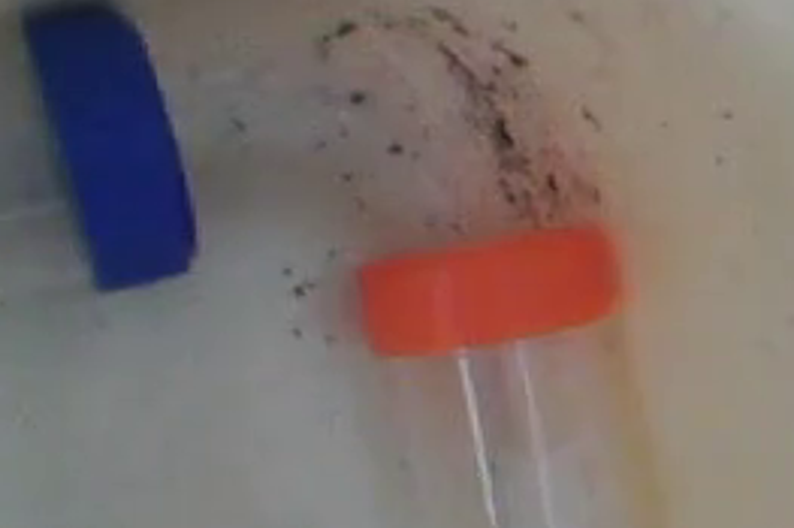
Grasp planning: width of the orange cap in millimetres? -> 14 mm
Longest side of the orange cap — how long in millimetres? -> 37 mm
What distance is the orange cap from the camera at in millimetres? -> 206 mm
